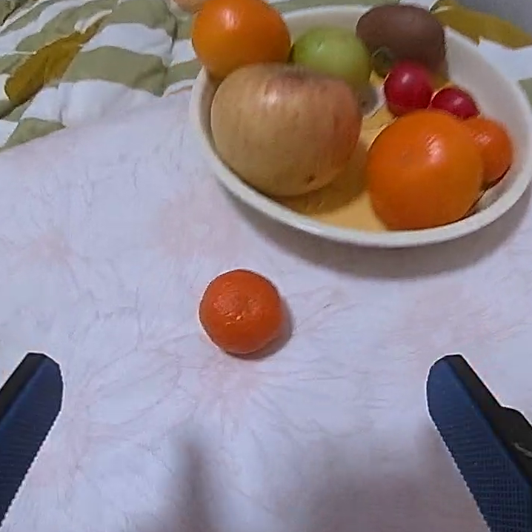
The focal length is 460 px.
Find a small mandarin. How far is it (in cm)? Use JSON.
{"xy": [241, 310], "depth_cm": 18.2}
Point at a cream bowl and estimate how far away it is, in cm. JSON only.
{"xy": [506, 204], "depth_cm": 18.7}
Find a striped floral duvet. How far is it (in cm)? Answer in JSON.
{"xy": [62, 41], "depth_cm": 68.6}
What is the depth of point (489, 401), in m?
0.083
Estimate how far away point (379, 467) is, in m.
0.163
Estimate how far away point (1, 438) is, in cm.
7.4
